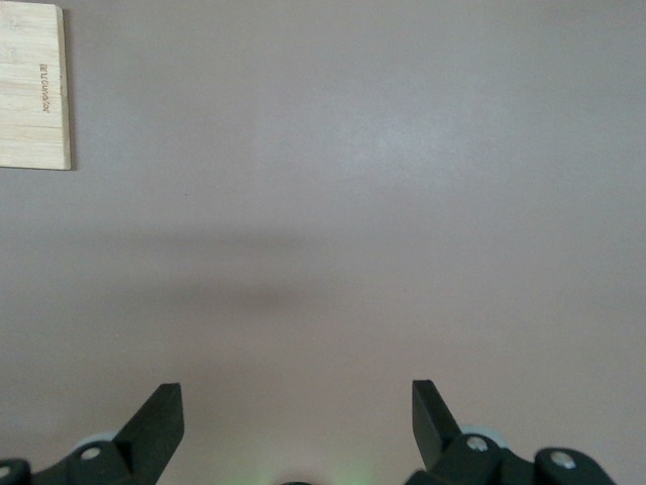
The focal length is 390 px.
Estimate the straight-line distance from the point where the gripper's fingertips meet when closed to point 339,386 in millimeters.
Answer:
540

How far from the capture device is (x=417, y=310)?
2.130ft

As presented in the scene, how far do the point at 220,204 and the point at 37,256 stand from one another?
319 mm

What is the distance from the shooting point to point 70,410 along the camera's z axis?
2.230 feet

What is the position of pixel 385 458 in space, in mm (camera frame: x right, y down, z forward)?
(106, 380, 690)

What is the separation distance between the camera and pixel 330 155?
0.612 m

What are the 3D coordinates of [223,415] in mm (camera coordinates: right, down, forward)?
(-178, 300, 679)

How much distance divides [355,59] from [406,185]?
0.206m

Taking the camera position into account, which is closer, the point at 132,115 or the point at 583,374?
the point at 132,115

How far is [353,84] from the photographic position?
0.595 m

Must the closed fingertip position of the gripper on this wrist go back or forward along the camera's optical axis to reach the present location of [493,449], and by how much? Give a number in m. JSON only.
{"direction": "back", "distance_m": 0.064}

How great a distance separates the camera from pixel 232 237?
633 millimetres

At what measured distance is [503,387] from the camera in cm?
66.9

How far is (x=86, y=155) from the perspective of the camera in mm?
614

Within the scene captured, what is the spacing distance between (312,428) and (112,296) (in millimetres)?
410

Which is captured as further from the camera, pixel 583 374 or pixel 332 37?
pixel 583 374

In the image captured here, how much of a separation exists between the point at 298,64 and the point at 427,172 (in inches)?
10.18

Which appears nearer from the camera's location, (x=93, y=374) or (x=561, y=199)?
(x=561, y=199)

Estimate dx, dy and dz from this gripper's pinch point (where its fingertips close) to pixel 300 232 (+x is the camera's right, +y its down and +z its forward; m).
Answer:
(-0.030, -0.078, 0.467)

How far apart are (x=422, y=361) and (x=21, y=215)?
0.704 meters

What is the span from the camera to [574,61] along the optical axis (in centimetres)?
58.6

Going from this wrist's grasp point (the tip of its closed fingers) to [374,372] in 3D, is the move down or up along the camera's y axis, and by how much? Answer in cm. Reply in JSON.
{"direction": "down", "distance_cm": 15.9}

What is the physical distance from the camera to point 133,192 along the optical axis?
2.044 feet

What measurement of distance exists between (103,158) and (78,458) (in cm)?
61.8

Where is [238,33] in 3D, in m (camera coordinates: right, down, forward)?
(-0.131, -0.317, 0.585)
